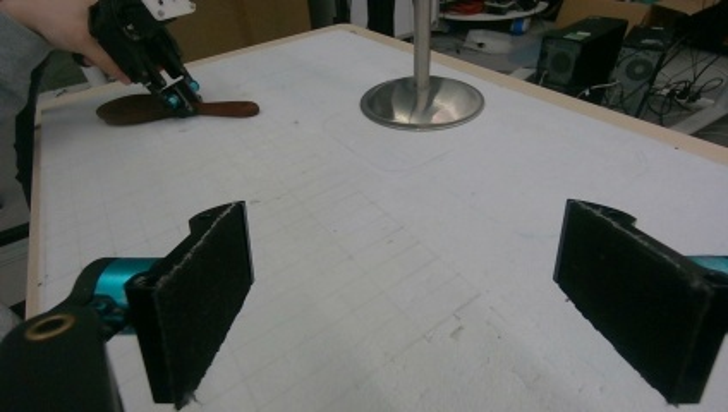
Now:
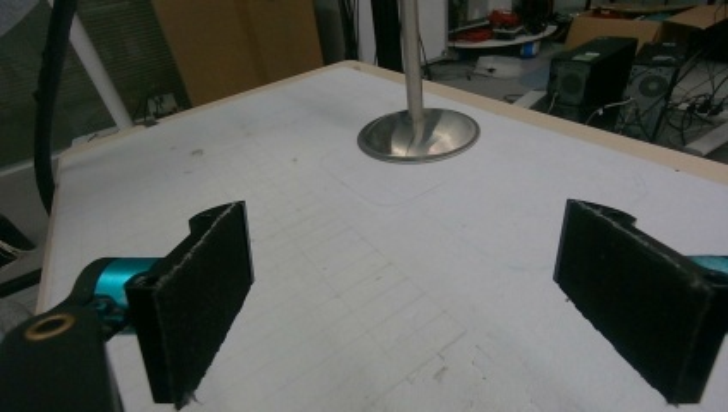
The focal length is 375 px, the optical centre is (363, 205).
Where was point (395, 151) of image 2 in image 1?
[398, 118]
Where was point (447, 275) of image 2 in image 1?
[458, 240]
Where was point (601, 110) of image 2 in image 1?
[588, 91]
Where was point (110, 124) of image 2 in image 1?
[81, 80]
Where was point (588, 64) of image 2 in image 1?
[579, 43]
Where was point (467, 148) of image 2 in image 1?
[473, 118]
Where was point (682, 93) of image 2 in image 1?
[665, 79]
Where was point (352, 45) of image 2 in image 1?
[344, 8]
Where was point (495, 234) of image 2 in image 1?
[503, 202]
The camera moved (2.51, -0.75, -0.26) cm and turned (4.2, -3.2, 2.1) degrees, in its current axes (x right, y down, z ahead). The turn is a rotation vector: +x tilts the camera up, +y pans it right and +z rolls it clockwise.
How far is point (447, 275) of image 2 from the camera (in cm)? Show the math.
Match in image 1: (458, 240)
Lens distortion: small
Corrected for the turn = (458, 240) rotated by (-4.2, 3.2, -2.1) degrees = (483, 265)
Disparity in x = 483 - 447 = 36 px
Pixels from centre = 483 - 363 = 120 px
Depth = (focal length × move right - pixels from centre × move ahead) / disparity = (375 × 2.51 - 120 × (-0.26)) / 36 = (941.25 - (-31.2)) / 36 = 972.45 / 36 = 27.0 cm
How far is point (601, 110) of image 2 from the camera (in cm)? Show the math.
Match in image 1: (588, 91)
Lens distortion: small
Corrected for the turn = (588, 91) rotated by (-4.2, 3.2, -2.1) degrees = (608, 108)
Disparity in x = 608 - 601 = 7 px, too small to triangulate
Estimated depth ≈ 153.8 cm
